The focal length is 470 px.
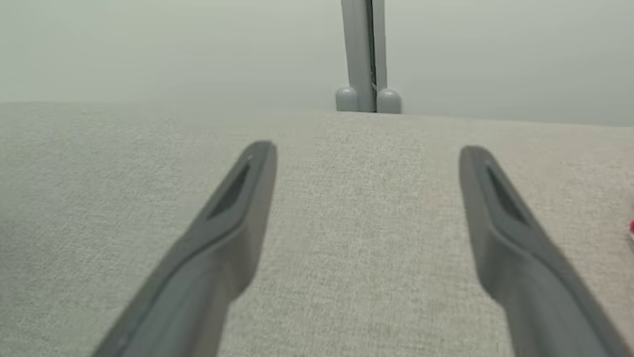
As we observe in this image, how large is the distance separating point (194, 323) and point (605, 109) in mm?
726

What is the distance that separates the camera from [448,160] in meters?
0.37

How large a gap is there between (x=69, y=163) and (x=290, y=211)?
22.3cm

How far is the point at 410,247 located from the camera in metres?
0.29

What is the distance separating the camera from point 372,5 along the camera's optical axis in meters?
0.67

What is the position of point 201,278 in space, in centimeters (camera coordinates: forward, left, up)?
(7.7, 1.8, -1.5)

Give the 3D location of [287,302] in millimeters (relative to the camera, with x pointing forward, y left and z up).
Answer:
(273, 16, -69)

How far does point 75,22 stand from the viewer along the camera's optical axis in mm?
860

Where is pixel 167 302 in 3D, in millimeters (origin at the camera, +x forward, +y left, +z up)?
(72, 21, -18)

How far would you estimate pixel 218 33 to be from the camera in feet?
2.55

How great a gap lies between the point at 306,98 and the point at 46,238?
1.684 ft

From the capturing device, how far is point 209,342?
75 millimetres

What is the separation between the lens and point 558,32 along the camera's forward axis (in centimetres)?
59.3

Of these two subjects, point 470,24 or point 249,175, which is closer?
point 249,175

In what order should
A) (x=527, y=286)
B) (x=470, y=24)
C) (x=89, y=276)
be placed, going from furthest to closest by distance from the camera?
1. (x=470, y=24)
2. (x=89, y=276)
3. (x=527, y=286)

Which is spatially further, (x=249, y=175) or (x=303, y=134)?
(x=303, y=134)

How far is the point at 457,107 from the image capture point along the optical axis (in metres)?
0.72

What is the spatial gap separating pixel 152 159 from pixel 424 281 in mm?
263

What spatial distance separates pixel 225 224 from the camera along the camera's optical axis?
0.09 metres

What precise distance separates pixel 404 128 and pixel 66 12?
72.3 centimetres

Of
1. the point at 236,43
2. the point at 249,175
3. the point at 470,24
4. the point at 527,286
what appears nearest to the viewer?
the point at 527,286

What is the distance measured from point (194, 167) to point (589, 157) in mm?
321
